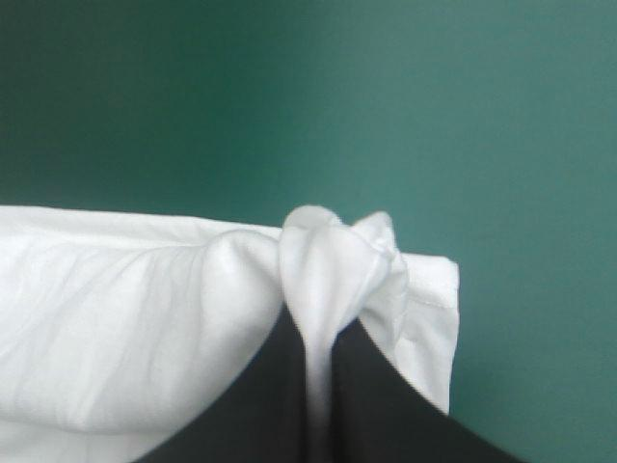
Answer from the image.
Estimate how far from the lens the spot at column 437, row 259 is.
~7.3 inches
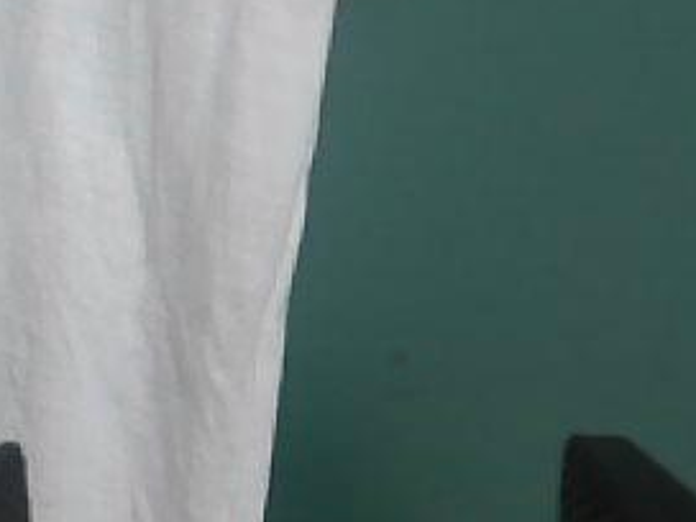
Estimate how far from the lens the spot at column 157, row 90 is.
~10.4 inches
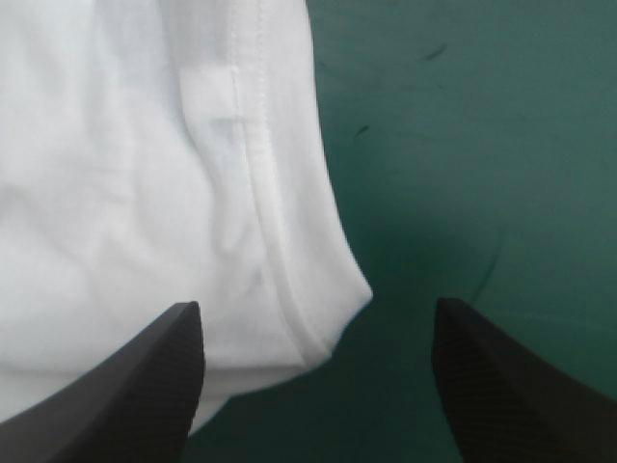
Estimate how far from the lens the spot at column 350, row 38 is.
~5.9 inches
